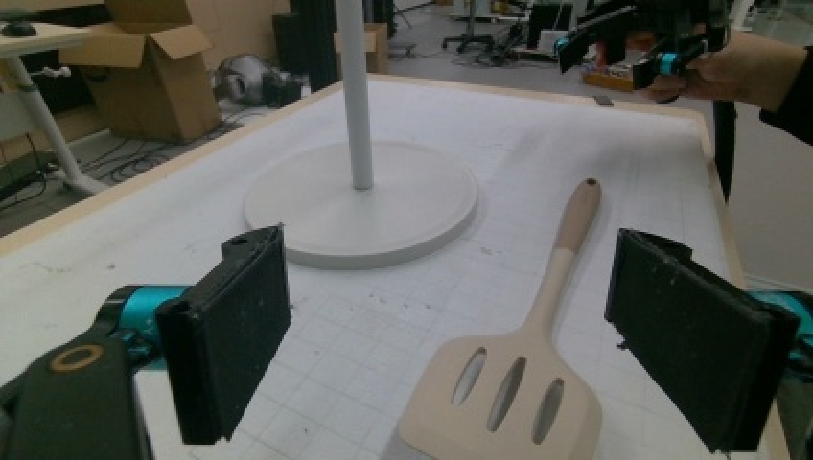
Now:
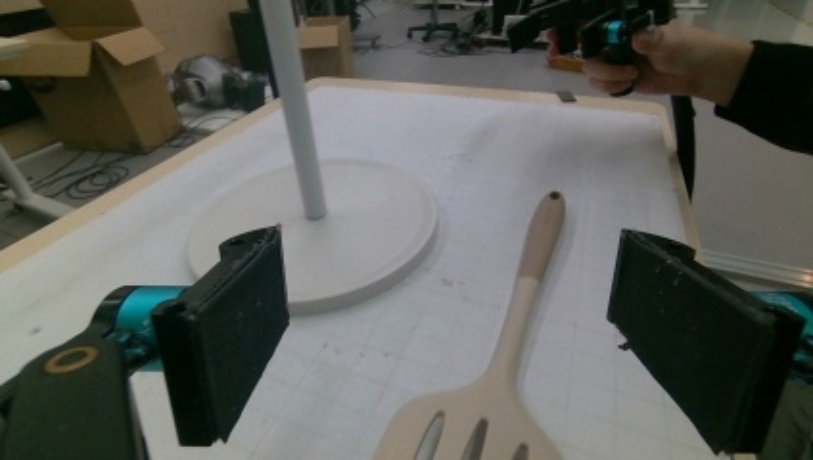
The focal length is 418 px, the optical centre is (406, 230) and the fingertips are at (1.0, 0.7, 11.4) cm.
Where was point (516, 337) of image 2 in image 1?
[552, 299]
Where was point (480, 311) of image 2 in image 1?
[517, 277]
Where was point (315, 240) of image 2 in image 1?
[361, 207]
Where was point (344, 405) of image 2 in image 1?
[389, 344]
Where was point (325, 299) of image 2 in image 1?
[371, 256]
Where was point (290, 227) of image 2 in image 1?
[338, 195]
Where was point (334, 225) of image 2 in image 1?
[379, 195]
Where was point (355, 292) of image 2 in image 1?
[400, 251]
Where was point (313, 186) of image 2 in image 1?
[363, 160]
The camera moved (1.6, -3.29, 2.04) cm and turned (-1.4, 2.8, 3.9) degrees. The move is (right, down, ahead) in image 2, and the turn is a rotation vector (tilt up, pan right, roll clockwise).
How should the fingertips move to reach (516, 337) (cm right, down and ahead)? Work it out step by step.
Match in image 1: (552, 299)
Lens distortion: small
Without the rotation = (552, 299) rotated by (1.4, -2.8, -3.9) degrees = (533, 278)
Shift in y = 278 - 337 = -59 px
Pixels from centre = 278 - 230 = 48 px
Depth = (focal length × move down - pixels from centre × move ahead) / shift = (418 × (-3.29) - 48 × 2.04) / (-59) = (-1375.22 - 97.92) / (-59) = -1473.14 / (-59) = 25.0 cm
Right of the camera = (x - centre x) × depth / focal length = (516 - 406) × 25.0 / 418 = 6.6 cm
Down from the camera = (y - centre y) × depth / focal length = (337 - 230) × 25.0 / 418 = 6.4 cm
From the fingertips = (right, down, depth) - fingertips = (6.6, 6.4, 25.0) - (1.0, 0.7, 11.4) = (5.6, 5.7, 13.6) cm
Between the fingers? no
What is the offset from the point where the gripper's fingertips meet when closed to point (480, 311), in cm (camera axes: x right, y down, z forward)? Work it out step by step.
Match in image 1: (517, 277)
Lens distortion: small
Without the rotation = (517, 277) rotated by (1.4, -2.8, -3.9) degrees = (498, 259)
Shift in y = 259 - 311 = -52 px
Pixels from centre = 259 - 230 = 29 px
Depth = (focal length × move down - pixels from centre × move ahead) / shift = (418 × (-3.29) - 29 × 2.04) / (-52) = (-1375.22 - 59.16) / (-52) = -1434.38 / (-52) = 27.6 cm
Right of the camera = (x - centre x) × depth / focal length = (480 - 406) × 27.6 / 418 = 4.9 cm
Down from the camera = (y - centre y) × depth / focal length = (311 - 230) × 27.6 / 418 = 5.3 cm
From the fingertips = (right, down, depth) - fingertips = (4.9, 5.3, 27.6) - (1.0, 0.7, 11.4) = (3.9, 4.6, 16.2) cm
Between the fingers? no
